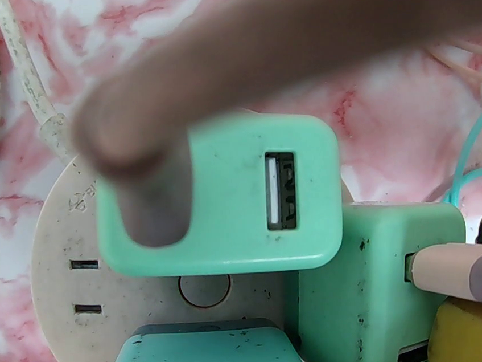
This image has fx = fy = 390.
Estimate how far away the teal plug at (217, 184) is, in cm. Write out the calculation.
True size ≈ 2.4 cm
Opposite edges: (215, 121), (222, 273)
Size in pixels = √((222 - 215)² + (273 - 121)²) = 152 px
Depth = focal length · true size / size in pixels = 390 · 2.4 / 152 = 6.2 cm
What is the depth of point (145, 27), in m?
0.135
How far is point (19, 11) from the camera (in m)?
0.136
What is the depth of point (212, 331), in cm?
8.6
